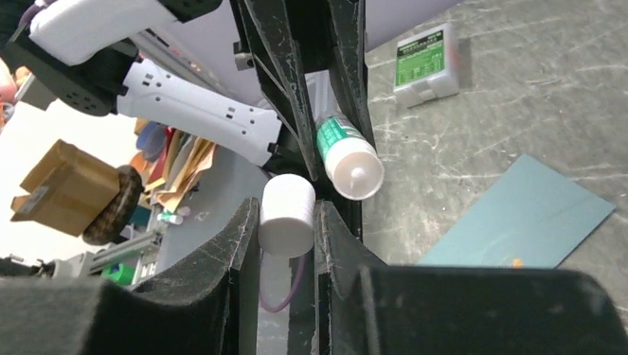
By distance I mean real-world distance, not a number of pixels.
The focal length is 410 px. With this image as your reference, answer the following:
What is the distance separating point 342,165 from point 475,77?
0.504 metres

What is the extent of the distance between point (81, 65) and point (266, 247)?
41.6 cm

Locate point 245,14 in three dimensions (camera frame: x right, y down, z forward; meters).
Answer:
(-0.033, -0.080, 0.197)

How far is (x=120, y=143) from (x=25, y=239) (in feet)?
2.446

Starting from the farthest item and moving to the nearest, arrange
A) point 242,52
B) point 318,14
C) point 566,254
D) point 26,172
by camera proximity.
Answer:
point 26,172 → point 566,254 → point 242,52 → point 318,14

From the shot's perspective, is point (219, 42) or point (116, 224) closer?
point (219, 42)

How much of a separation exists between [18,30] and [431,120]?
508 mm

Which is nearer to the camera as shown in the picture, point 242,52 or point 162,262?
point 242,52

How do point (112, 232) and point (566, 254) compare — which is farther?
point (112, 232)

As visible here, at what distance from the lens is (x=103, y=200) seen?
1.498m

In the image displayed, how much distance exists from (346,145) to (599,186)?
1.265 feet

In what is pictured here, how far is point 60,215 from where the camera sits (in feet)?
4.778

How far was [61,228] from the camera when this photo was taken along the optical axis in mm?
1487

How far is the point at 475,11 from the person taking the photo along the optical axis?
2.060 feet

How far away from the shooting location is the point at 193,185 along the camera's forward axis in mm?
857

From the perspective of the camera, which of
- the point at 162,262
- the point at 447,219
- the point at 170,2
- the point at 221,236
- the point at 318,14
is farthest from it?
the point at 162,262

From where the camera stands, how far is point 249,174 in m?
0.806

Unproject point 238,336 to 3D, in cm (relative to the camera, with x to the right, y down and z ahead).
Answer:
(-1.7, 3.6, 9.4)

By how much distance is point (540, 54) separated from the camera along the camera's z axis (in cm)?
52.3

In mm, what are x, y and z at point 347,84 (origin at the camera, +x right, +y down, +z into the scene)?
(15, -43, 187)

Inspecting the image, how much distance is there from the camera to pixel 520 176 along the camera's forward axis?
467 millimetres

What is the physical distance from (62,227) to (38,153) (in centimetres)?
97.1

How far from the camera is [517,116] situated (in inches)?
19.85
